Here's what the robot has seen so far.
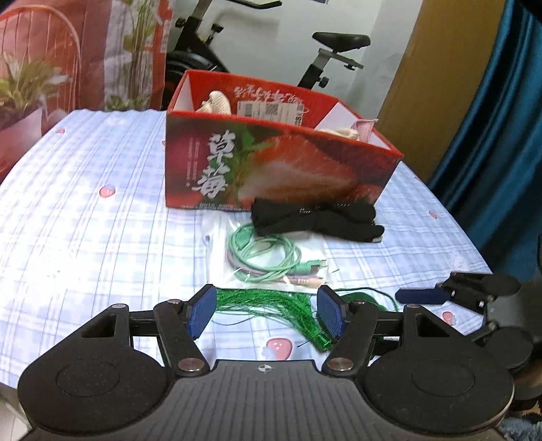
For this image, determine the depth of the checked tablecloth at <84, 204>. Roughly 0.268 m from the viewpoint.
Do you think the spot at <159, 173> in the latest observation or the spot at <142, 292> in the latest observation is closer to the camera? The nearer one is the spot at <142, 292> in the latest observation.
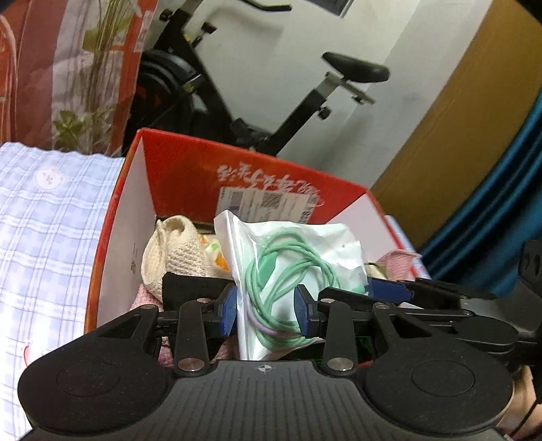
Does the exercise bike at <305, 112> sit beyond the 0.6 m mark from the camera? yes
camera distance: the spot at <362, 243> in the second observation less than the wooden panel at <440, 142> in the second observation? yes
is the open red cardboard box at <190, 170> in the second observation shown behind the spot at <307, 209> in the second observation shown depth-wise no
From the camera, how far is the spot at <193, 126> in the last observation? About 0.927 m.
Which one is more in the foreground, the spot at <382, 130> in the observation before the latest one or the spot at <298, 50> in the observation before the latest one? Looks like the spot at <382, 130> in the observation before the latest one.
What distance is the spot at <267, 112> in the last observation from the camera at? I'd say 1.112 m.
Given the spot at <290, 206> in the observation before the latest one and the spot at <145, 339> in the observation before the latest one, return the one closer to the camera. Going with the spot at <145, 339> in the observation before the latest one.
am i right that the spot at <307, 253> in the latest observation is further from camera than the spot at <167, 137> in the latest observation no
